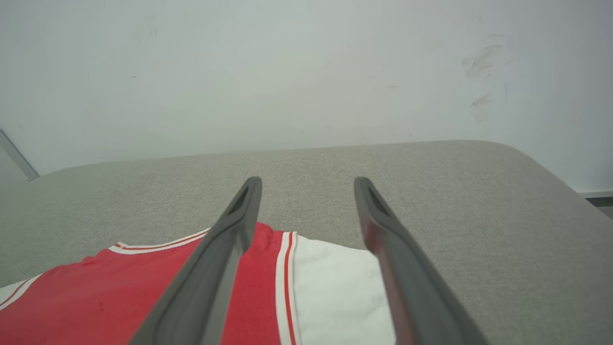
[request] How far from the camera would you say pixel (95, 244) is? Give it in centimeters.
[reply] Approximately 30.2 cm.
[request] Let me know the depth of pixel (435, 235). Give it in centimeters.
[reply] Approximately 26.2 cm.
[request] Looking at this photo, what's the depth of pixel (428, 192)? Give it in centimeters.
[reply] Approximately 32.3 cm.
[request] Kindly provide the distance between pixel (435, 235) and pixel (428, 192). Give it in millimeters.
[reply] Approximately 78 mm.
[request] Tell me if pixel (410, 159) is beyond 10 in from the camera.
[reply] Yep.
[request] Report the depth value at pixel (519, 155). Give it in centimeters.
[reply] Approximately 40.5 cm.
